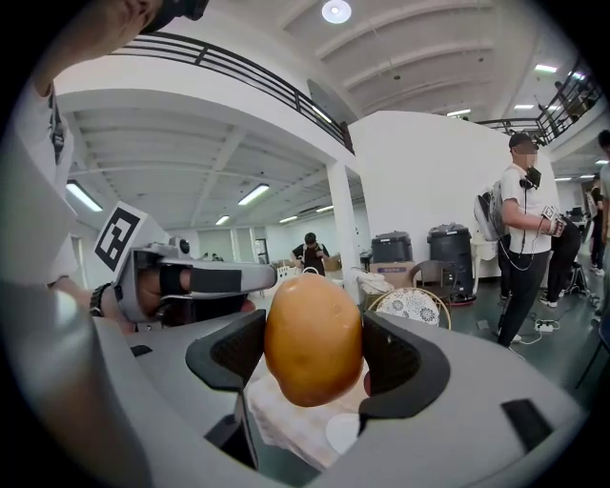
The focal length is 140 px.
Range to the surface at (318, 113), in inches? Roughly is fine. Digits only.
89
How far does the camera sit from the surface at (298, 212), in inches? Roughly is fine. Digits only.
203
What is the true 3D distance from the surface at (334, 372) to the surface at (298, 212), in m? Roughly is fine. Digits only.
5.25
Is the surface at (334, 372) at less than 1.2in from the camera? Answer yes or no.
No
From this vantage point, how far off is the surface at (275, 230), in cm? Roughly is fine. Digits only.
528
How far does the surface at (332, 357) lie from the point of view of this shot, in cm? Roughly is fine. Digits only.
7
